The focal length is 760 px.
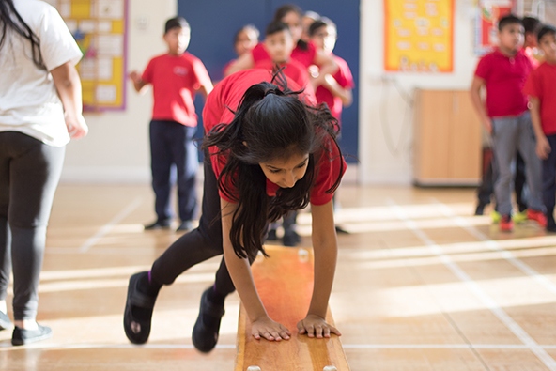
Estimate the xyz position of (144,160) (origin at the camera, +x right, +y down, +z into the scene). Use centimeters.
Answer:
(-139, -26, 791)

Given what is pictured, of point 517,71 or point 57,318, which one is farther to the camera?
point 517,71

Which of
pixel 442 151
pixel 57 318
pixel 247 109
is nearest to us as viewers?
pixel 247 109

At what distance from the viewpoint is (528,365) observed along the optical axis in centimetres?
227

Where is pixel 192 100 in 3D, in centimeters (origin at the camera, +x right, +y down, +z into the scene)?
(-56, -55, 498)

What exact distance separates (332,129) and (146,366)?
0.97 metres

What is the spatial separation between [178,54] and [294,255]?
2457mm

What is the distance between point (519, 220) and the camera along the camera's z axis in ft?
17.1

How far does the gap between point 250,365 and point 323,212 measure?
1.46ft

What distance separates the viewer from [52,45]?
234 cm

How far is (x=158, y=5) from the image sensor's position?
306 inches

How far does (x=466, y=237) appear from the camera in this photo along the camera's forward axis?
461 cm

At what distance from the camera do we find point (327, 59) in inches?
177

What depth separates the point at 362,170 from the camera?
7984 mm

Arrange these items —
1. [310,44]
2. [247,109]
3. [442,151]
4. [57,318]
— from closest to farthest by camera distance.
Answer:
[247,109], [57,318], [310,44], [442,151]

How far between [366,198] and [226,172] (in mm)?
4950

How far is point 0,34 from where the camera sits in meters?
2.33

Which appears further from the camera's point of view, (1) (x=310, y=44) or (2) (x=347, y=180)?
(2) (x=347, y=180)

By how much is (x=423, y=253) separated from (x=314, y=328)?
7.54 ft

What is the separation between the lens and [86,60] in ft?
25.4

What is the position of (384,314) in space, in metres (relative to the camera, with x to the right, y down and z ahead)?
(0.40, 0.49, 2.87)

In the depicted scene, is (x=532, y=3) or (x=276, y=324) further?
(x=532, y=3)

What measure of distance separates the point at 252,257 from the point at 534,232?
318cm
